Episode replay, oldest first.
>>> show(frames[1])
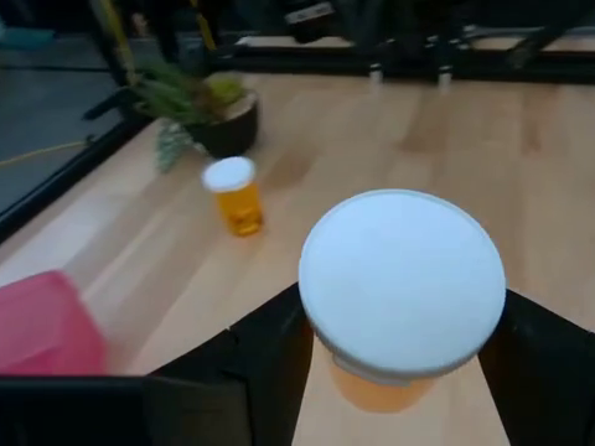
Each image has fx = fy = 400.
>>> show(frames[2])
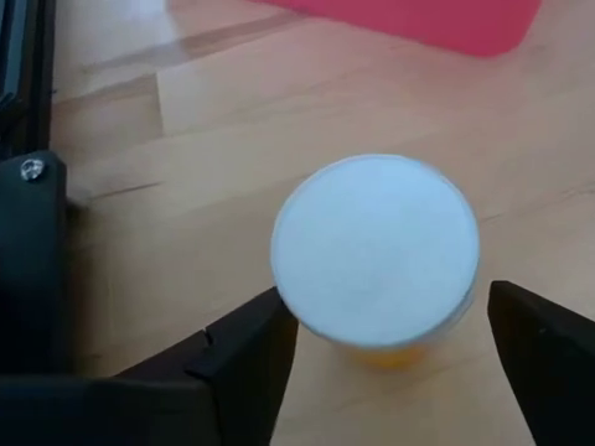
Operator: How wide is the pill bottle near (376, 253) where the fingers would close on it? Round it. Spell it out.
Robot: four centimetres
